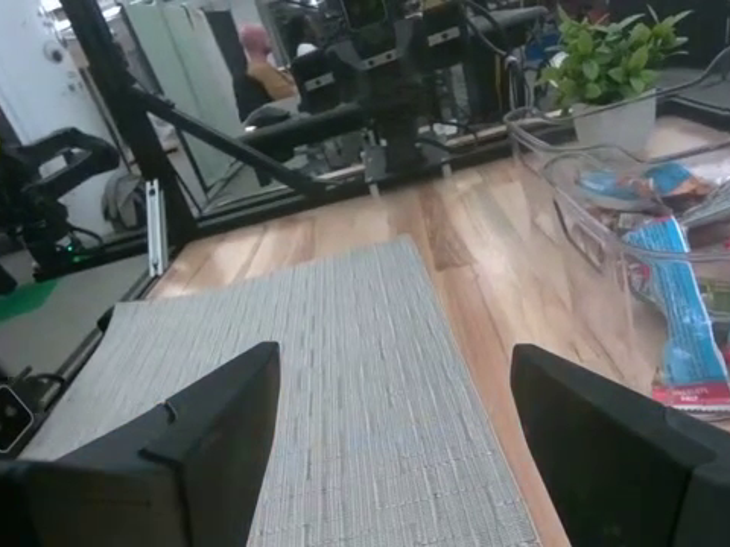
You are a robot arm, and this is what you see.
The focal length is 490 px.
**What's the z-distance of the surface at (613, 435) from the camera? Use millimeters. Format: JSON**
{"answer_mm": 73}

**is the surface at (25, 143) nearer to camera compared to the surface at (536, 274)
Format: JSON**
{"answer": false}

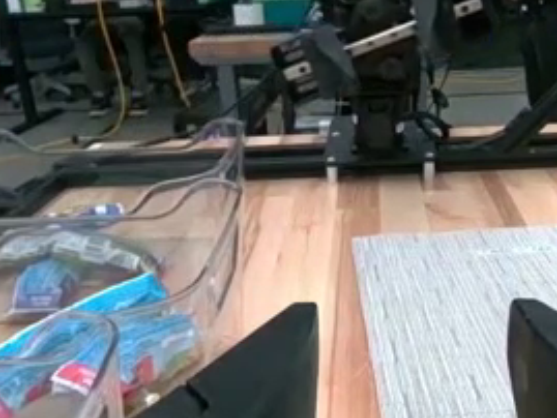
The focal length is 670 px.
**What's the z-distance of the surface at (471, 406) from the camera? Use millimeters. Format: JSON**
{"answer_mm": 369}

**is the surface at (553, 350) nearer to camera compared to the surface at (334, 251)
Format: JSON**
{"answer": true}

